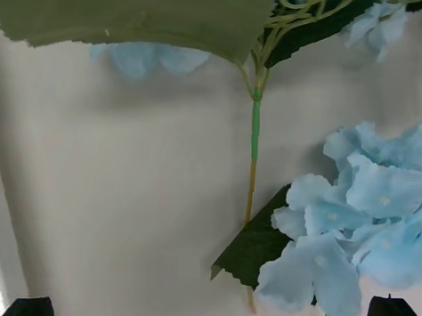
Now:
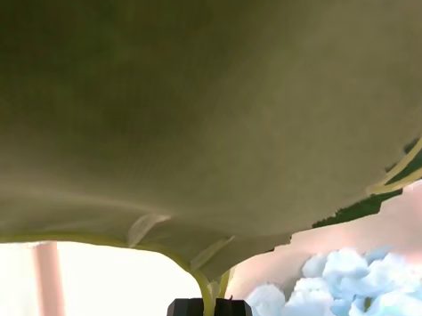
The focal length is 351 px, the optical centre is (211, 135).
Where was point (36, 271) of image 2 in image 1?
out of view
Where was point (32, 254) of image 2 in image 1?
out of view
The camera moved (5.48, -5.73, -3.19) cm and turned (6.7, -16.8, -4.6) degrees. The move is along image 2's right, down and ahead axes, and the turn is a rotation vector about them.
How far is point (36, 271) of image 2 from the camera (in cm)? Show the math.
Match in image 1: out of view, so can't triangulate
Depth ≈ 24.4 cm
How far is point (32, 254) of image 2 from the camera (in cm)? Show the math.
Match in image 1: out of view, so can't triangulate
Depth ≈ 24.2 cm
